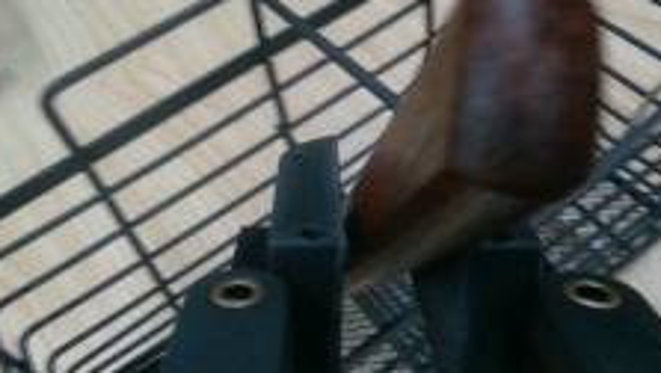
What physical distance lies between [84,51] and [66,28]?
31 millimetres

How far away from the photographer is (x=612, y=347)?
64 millimetres

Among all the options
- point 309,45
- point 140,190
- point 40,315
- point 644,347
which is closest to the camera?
point 644,347

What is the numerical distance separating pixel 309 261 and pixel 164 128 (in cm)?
27.7

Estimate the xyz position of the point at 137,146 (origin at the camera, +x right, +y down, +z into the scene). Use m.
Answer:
(-0.100, -0.021, 0.332)

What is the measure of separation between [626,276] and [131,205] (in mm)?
219

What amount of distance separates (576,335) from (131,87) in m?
0.334

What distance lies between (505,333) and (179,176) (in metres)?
0.256

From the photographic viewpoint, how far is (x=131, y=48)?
144 millimetres

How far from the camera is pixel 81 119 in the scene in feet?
1.156

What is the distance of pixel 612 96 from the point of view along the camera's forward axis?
12.14 inches

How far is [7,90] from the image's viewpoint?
0.375m

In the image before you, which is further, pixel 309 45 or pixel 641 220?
pixel 309 45

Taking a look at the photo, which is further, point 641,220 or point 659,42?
point 659,42

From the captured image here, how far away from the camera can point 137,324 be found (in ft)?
0.860

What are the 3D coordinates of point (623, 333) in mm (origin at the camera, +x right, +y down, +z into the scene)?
(30, 15, 66)

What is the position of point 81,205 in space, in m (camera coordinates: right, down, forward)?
(-0.066, 0.005, 0.168)

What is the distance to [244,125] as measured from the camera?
12.99 inches

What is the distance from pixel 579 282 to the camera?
0.075 m

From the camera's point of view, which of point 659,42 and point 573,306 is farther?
point 659,42

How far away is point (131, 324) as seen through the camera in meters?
0.269

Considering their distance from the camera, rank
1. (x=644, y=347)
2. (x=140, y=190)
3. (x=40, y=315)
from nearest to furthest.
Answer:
(x=644, y=347)
(x=40, y=315)
(x=140, y=190)

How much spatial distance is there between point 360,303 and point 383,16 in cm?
18.4
